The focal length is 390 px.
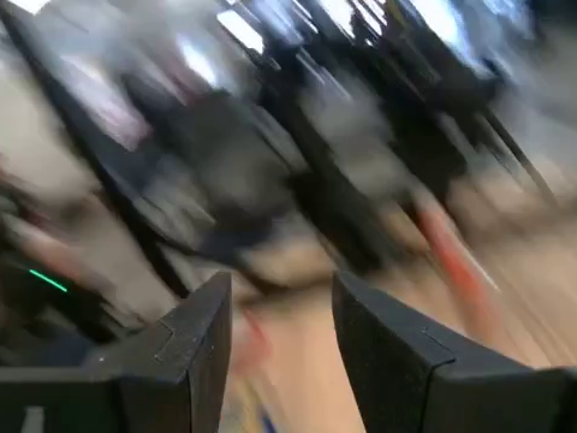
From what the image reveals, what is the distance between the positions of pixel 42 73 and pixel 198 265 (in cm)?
43.7

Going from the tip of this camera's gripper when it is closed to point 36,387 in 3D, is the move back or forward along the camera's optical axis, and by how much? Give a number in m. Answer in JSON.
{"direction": "back", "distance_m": 0.078}

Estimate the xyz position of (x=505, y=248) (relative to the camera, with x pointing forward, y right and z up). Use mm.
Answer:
(727, 381, -57)

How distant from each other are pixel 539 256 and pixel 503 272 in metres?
0.06

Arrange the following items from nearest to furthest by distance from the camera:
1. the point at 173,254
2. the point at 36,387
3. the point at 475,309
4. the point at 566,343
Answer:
the point at 36,387, the point at 566,343, the point at 475,309, the point at 173,254

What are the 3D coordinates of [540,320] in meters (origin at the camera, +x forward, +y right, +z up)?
(0.575, 0.348, -0.145)

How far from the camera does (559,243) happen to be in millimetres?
691

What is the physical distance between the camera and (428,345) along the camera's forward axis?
2.66 inches

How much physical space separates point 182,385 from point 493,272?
2.395ft

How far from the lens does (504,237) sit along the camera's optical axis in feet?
2.47

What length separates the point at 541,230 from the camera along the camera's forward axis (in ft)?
2.40

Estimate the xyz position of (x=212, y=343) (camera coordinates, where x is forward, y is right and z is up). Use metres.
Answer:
(0.071, -0.014, -0.024)

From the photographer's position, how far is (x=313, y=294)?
814mm

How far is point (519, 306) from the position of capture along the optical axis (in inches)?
23.89

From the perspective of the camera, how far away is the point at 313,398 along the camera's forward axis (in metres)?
0.59

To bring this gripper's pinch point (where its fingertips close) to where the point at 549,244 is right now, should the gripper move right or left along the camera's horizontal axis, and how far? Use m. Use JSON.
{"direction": "right", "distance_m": 0.437}

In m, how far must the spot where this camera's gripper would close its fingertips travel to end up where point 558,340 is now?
0.57

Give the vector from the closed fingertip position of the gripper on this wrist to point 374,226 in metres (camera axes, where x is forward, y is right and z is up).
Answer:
(0.638, 0.159, 0.000)

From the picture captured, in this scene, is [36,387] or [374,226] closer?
[36,387]

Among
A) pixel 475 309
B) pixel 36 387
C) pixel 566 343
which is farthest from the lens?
pixel 475 309

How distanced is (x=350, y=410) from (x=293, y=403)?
9.1cm

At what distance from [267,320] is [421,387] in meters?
0.75

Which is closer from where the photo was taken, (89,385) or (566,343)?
(89,385)

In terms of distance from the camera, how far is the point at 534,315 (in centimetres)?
58.4

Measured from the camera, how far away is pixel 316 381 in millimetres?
616

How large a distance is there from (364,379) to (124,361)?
52 millimetres

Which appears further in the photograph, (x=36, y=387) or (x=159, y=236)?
(x=159, y=236)
